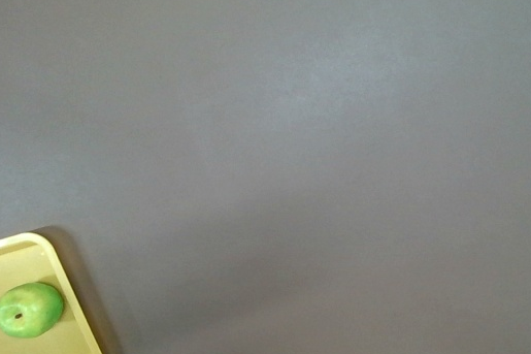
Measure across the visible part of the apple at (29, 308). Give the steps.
Real size ≈ 8.0 cm
Endpoints: (29, 283), (29, 338)
Apparent size = 338 - 283 = 55 px
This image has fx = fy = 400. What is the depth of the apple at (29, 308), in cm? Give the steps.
Depth = focal length × real size / apparent size = 400 × 8.0 / 55 = 58.2 cm
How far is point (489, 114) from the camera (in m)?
0.598
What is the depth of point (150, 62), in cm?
56.1
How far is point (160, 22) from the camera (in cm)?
54.9
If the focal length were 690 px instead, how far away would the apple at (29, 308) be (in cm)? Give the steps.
Depth = focal length × real size / apparent size = 690 × 8.0 / 55 = 100.4 cm
